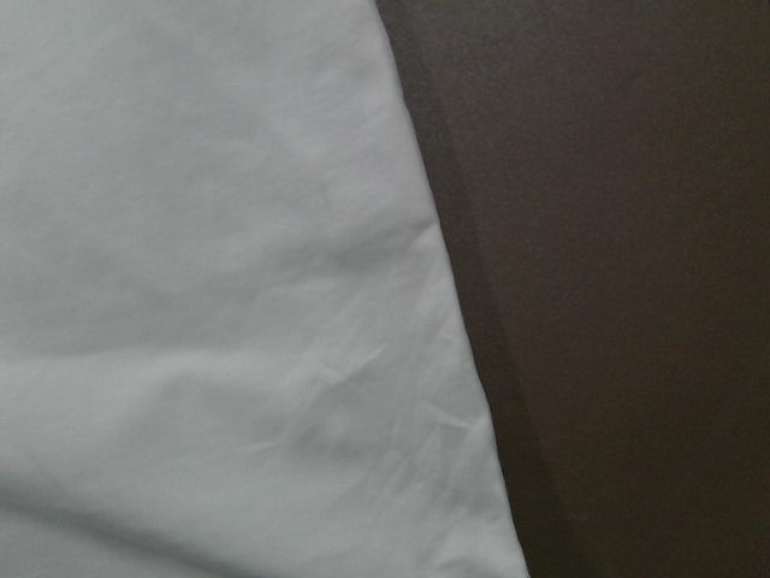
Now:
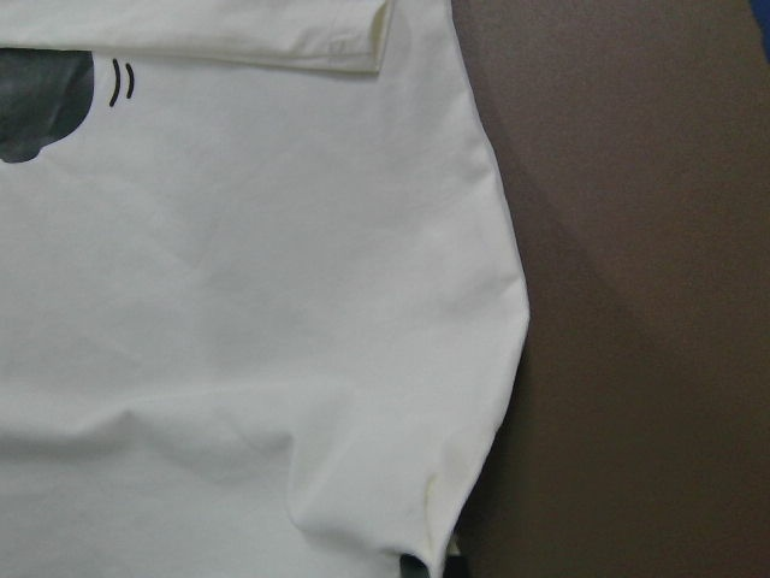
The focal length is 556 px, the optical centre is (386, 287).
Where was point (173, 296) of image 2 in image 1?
out of view
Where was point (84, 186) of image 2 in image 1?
out of view
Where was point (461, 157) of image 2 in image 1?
[348, 48]
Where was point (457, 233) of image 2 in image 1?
[339, 151]
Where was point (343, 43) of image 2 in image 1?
out of view
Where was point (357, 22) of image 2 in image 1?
out of view
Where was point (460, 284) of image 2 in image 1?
[340, 222]
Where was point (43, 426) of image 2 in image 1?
out of view
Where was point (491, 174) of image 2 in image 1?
[388, 73]
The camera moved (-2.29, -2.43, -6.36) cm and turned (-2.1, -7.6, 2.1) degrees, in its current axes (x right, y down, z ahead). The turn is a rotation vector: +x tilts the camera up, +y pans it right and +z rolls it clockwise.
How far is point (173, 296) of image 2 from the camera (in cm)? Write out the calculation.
Match in image 1: out of view, so can't triangulate
Estimated depth ≈ 26.1 cm
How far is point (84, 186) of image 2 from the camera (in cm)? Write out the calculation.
Match in image 1: out of view, so can't triangulate
Estimated depth ≈ 27.3 cm
